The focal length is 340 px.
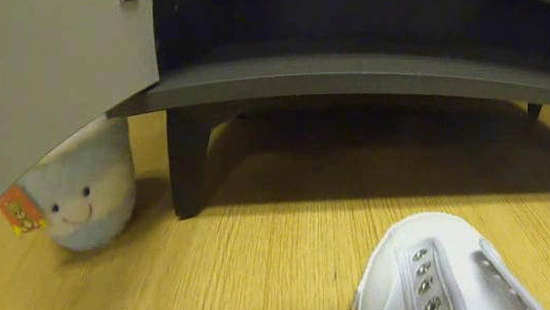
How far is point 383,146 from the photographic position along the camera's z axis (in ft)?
1.242

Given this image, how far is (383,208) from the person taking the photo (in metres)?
0.271

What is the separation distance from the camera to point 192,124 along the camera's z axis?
0.281 metres

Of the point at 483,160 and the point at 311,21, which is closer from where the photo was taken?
the point at 483,160

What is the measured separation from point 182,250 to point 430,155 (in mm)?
280

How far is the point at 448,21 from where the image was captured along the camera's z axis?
0.442 metres

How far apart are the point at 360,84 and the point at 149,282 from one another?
0.749ft

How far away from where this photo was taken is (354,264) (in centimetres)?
21.8

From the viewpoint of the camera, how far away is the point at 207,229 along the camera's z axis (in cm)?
27.8

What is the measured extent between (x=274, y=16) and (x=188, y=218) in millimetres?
363

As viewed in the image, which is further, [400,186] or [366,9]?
[366,9]

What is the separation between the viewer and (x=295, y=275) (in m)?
0.217

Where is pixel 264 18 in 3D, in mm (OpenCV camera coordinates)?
(-32, -241, 486)

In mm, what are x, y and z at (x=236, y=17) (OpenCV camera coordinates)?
(-73, -241, 480)

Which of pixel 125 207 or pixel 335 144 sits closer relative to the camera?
pixel 125 207

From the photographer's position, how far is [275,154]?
38.4cm

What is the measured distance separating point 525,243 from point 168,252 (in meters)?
0.295
